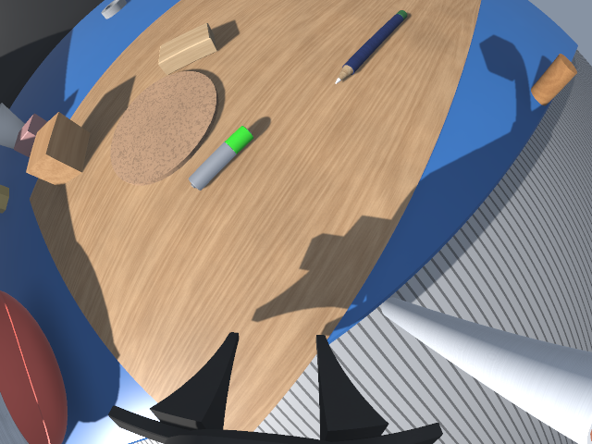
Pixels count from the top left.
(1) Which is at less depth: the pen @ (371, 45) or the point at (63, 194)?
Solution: the pen @ (371, 45)
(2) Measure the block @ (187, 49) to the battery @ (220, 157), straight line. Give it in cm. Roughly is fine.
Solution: 12 centimetres
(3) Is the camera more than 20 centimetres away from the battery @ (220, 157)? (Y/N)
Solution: N
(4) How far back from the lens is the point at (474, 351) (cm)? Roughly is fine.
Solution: 28 centimetres
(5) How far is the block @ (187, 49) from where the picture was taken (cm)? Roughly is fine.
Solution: 15 centimetres
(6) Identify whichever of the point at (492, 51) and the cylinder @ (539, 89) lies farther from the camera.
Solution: the point at (492, 51)
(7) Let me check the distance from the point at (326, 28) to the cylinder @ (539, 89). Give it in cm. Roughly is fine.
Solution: 19 centimetres
